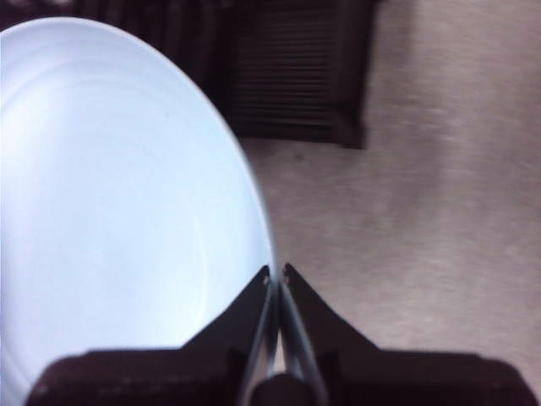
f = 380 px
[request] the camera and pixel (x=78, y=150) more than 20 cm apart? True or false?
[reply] False
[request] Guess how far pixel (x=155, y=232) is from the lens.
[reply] 16.0 cm
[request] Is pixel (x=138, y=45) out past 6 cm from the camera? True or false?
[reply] True
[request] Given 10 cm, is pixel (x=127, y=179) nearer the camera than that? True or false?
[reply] False
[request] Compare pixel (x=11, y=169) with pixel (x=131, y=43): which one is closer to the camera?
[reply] Pixel (x=131, y=43)
